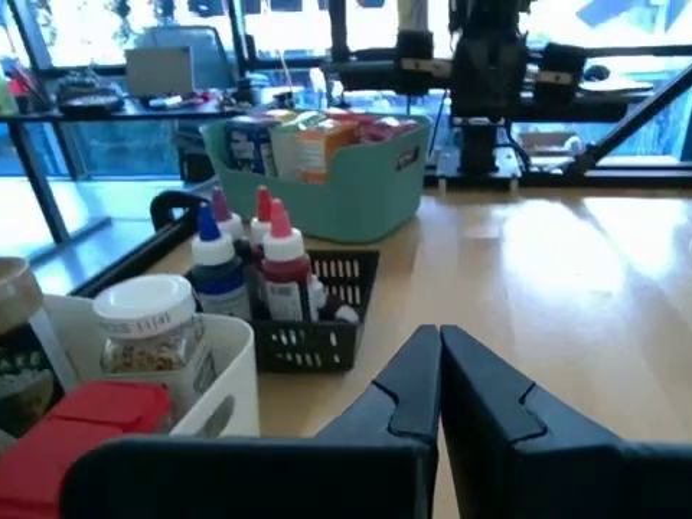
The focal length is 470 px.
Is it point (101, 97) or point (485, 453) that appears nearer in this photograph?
point (485, 453)

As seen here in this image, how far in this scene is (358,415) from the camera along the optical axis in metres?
0.06

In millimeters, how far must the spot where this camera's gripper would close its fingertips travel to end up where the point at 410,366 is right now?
29

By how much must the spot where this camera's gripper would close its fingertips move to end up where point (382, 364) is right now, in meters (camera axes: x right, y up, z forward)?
(0.007, -0.057, 0.235)

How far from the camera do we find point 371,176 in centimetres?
51.6

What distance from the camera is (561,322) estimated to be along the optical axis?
36.8 centimetres

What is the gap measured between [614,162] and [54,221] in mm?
2980

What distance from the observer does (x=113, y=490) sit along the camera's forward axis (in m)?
0.04

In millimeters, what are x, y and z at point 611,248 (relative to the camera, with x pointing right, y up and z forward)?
(287, 12, 476)

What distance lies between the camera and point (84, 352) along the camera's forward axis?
31.8 centimetres

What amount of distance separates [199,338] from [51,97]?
2790 millimetres

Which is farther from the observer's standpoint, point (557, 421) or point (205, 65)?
point (205, 65)

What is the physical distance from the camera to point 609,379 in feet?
1.00

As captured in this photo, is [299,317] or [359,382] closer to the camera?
[359,382]

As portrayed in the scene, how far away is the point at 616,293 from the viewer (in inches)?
15.67

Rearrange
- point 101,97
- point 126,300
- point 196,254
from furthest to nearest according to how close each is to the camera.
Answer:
1. point 101,97
2. point 196,254
3. point 126,300

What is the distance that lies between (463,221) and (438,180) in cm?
14.2

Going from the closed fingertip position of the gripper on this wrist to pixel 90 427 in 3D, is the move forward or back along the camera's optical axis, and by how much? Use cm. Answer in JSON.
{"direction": "forward", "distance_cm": 9.4}

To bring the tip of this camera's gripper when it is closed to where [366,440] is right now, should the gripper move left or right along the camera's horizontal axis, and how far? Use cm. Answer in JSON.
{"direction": "left", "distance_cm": 1.8}

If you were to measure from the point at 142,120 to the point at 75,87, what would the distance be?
0.53m

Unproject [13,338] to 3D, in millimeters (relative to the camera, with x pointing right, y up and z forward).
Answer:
(-178, -43, 268)

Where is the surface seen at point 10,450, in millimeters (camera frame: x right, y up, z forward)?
(-131, -75, 194)

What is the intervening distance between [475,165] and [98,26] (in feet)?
11.51

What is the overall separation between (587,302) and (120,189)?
3.74m

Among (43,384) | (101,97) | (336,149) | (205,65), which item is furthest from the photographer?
(205,65)

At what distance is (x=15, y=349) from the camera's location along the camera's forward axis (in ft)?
0.88

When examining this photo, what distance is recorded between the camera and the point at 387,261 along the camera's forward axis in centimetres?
48.7
